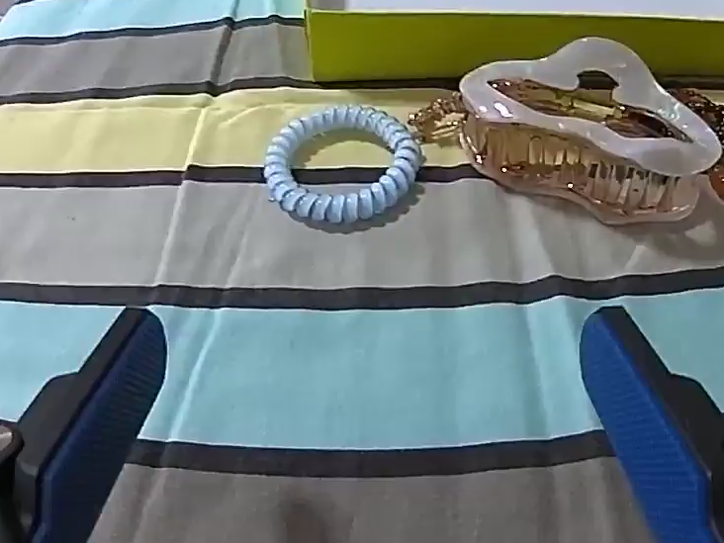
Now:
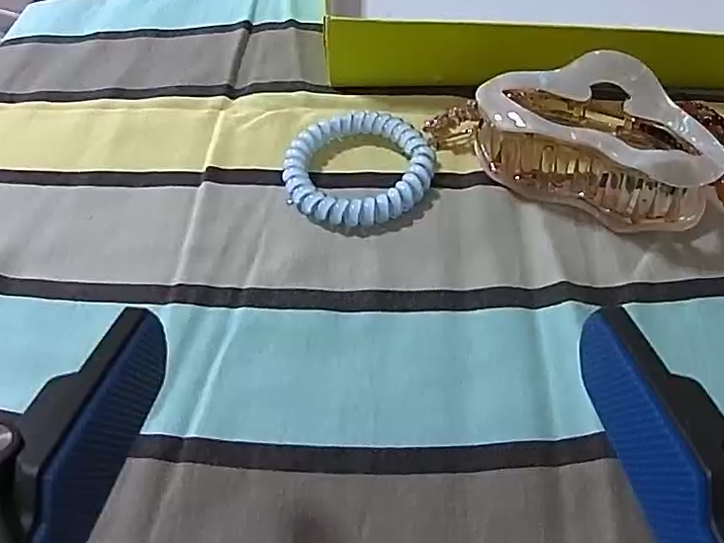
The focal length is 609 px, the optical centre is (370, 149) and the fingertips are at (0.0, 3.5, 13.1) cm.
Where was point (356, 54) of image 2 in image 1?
[339, 48]
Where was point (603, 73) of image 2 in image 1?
[591, 61]
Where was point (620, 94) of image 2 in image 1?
[609, 82]
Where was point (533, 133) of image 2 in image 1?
[520, 123]
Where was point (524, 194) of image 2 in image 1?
[512, 186]
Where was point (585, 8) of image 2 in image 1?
out of view
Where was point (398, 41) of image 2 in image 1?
[382, 33]
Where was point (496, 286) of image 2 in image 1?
[484, 281]
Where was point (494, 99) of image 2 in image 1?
[478, 90]
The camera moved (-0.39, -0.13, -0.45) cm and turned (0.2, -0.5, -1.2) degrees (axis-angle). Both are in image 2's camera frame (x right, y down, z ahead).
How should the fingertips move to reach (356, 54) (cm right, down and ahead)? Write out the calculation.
In image 1: (339, 48)
Lens distortion: small
Without the rotation = (339, 48) rotated by (-0.2, 0.5, 1.2) degrees = (346, 50)
Shift in x = 346 - 356 = -10 px
Pixels from centre = 346 - 370 = -24 px
Depth = (focal length × move right - pixels from centre × move ahead) / shift = (609 × (-0.39) - (-24) × (-0.45)) / (-10) = (-237.51 - 10.8) / (-10) = -248.31 / (-10) = 24.8 cm
Right of the camera = (x - centre x) × depth / focal length = (356 - 370) × 24.8 / 609 = -0.6 cm
Down from the camera = (y - centre y) × depth / focal length = (54 - 149) × 24.8 / 609 = -3.9 cm
Offset = (right, down, depth) - fingertips = (-0.6, -3.9, 24.8) - (0.0, 3.5, 13.1) = (-0.6, -7.4, 11.7) cm
Between the fingers? no
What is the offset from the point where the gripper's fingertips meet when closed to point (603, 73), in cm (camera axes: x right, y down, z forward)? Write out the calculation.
In image 1: (591, 61)
Lens distortion: small
Without the rotation = (591, 61) rotated by (-0.2, 0.5, 1.2) degrees = (599, 68)
Shift in y = 68 - 73 = -5 px, too small to triangulate
Depth ≈ 20.7 cm
Right of the camera ≈ 8.4 cm
Down from the camera ≈ -2.7 cm
Offset = (right, down, depth) - fingertips = (8.4, -2.7, 20.7) - (0.0, 3.5, 13.1) = (8.4, -6.2, 7.6) cm
Between the fingers? no
